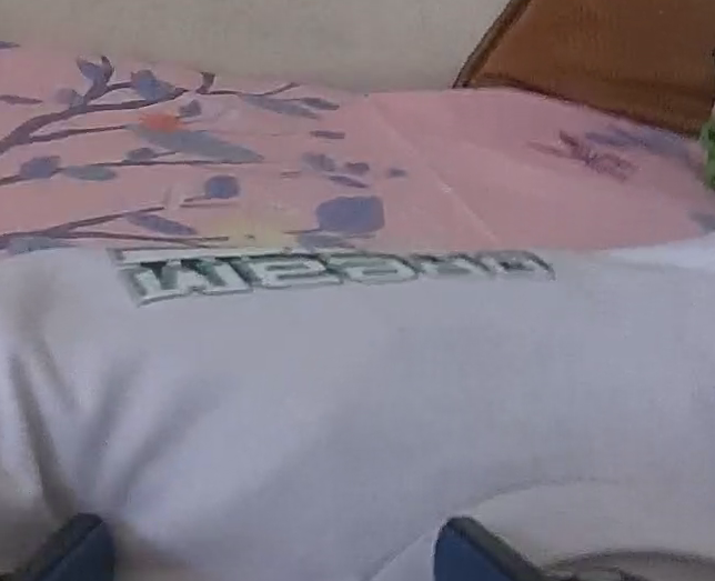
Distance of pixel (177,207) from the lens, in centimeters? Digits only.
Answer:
32.1
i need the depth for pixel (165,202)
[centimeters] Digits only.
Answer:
32.2
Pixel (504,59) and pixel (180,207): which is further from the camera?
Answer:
pixel (504,59)
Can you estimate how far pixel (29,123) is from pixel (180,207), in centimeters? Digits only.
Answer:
11.2
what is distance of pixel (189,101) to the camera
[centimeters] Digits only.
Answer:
44.8
